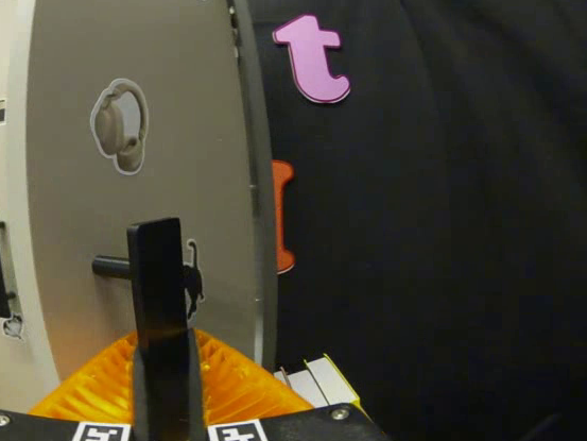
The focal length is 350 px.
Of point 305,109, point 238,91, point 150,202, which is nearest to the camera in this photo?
point 150,202

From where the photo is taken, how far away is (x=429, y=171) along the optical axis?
972mm

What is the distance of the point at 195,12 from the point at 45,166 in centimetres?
25.0

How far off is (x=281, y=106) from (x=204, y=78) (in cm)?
61.7

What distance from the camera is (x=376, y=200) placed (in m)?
0.942

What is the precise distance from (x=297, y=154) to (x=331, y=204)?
175mm

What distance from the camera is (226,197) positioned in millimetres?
299

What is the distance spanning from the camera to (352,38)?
888mm

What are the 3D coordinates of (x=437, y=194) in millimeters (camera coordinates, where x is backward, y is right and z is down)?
(-983, 455, -68)

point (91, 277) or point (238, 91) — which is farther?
point (238, 91)

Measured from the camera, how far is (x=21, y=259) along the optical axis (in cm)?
11.6

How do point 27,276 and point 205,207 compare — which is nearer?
point 27,276

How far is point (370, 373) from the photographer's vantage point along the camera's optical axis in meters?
0.988

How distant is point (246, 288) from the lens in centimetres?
34.7

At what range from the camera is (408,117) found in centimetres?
94.6

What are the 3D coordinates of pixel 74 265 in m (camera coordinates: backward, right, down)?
(-0.139, -0.103, 0.028)

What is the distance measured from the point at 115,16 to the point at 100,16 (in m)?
0.016

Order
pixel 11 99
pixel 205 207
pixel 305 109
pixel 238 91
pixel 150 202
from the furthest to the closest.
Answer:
pixel 305 109
pixel 238 91
pixel 205 207
pixel 150 202
pixel 11 99

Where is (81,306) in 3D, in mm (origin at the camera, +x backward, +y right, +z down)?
(-143, -102, 54)

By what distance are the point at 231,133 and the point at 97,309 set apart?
22.3 cm

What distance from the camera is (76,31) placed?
13.1 centimetres

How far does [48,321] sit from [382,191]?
0.910 m

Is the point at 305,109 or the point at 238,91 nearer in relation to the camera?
the point at 238,91
